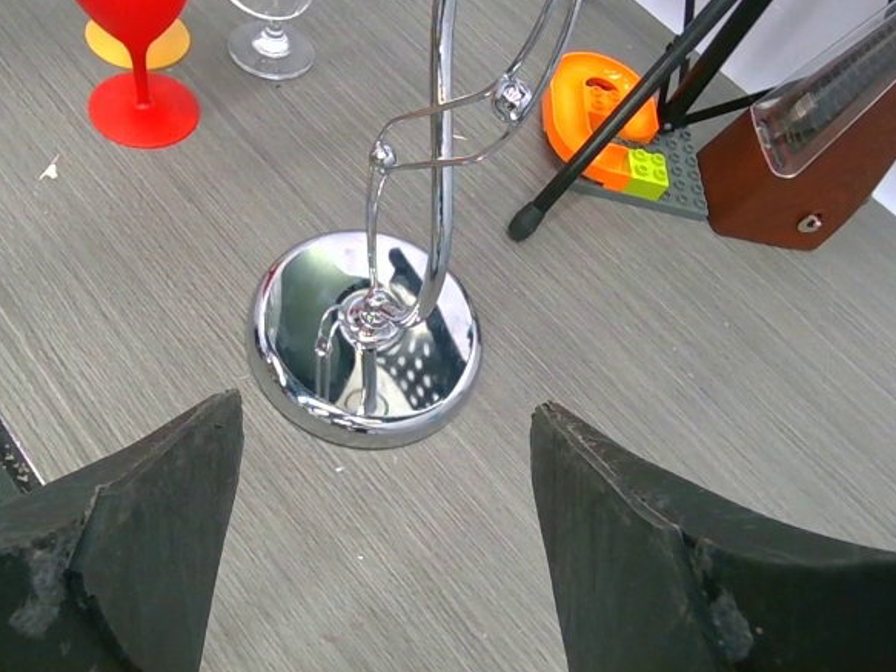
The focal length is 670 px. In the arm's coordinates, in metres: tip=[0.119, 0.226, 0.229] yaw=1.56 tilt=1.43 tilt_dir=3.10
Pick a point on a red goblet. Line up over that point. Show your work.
Red goblet: at (143, 109)
Going straight down, the gripper lands at: (297, 594)
Offset right in the image ≈ -0.133 m
Offset up in the image ≈ 0.317 m
Image right, in the arm's axes = (cos(yaw), sin(yaw)) = (cos(1.56), sin(1.56)) = (0.011, 1.000)
Image up, in the arm's axes = (-sin(yaw), cos(yaw)) = (-1.000, 0.011)
Move = offset right × image right + offset up × image up = -0.133 × (0.011, 1.000) + 0.317 × (-1.000, 0.011) = (-0.318, -0.130) m
Target = tip + move = (0.119, 0.226) + (-0.318, -0.130) = (-0.199, 0.096) m
Distance to move = √((-0.318)² + (-0.130)²) = 0.344 m
Lined up before the move (within 0.02 m)? 0.344 ≥ 0.02, so no
